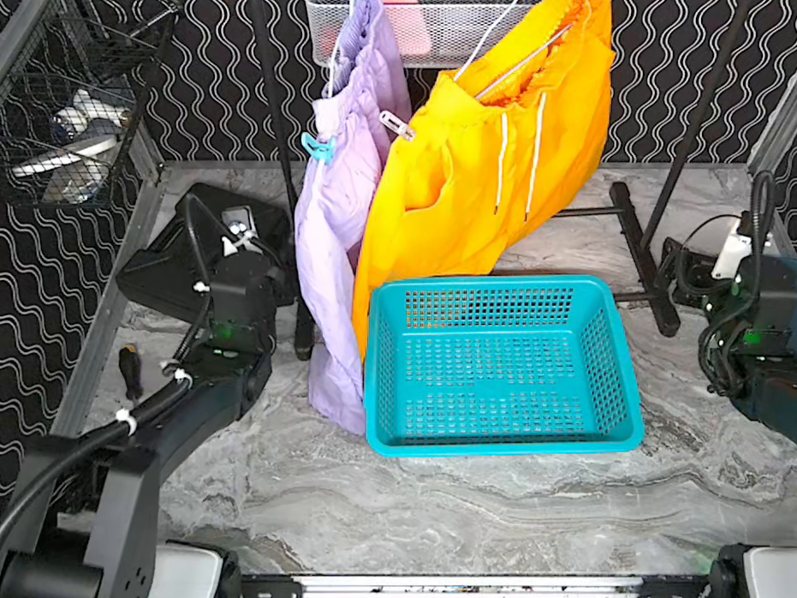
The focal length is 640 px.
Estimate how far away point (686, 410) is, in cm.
92.7
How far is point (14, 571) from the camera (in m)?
0.43
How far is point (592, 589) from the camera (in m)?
0.79
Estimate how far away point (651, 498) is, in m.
0.85
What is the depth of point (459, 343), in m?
0.99
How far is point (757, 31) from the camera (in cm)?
105.0
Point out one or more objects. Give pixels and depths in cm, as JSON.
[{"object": "white clothespin", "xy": [389, 119], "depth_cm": 63.4}, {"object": "orange shorts", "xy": [496, 154], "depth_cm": 80.6}, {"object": "teal plastic basket", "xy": [458, 366], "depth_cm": 97.2}, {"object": "pink object in basket", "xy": [405, 17], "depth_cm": 87.9}, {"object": "teal clothespin", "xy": [318, 149], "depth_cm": 57.6}, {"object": "black wire basket", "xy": [53, 128], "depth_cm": 86.0}]
